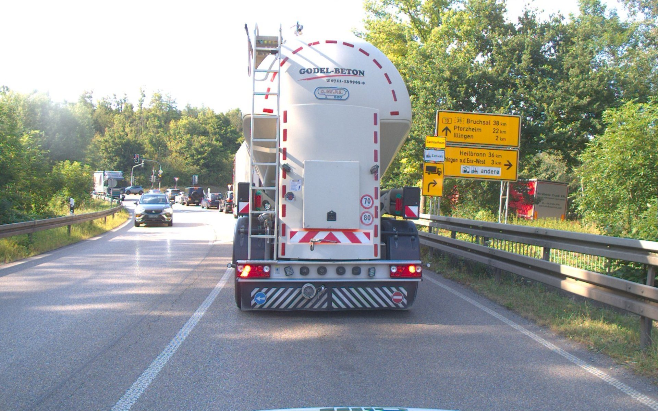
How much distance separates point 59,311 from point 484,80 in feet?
68.8

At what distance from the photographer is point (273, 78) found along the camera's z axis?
7523 mm

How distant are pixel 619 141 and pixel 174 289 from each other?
12.1m

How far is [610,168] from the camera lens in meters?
14.8

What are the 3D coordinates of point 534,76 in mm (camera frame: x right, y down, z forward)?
(8931, -5357, 24758)

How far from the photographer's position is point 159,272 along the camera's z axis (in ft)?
36.7

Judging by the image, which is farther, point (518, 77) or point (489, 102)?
point (518, 77)

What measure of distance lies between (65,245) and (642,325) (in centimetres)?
1589

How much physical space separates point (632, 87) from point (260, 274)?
30320 mm

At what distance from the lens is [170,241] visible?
19.2 meters

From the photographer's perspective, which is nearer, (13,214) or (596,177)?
(596,177)

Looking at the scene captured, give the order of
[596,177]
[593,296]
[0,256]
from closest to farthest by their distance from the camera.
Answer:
[593,296], [0,256], [596,177]

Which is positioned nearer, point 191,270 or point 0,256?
point 191,270

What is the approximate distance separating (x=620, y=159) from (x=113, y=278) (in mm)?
12474

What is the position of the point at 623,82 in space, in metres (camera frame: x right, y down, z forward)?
(13.26, -5.22, 25.33)

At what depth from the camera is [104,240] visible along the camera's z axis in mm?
19342

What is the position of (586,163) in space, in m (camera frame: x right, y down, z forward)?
(7.43, -1.09, 16.34)

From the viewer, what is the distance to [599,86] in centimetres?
2458

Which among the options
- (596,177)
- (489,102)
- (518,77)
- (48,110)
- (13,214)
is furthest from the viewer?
(48,110)

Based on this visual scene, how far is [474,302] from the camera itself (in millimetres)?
8486

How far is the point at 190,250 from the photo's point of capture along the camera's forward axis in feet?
52.8

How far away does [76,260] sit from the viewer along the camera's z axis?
13.3 metres

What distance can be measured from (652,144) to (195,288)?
12138 mm
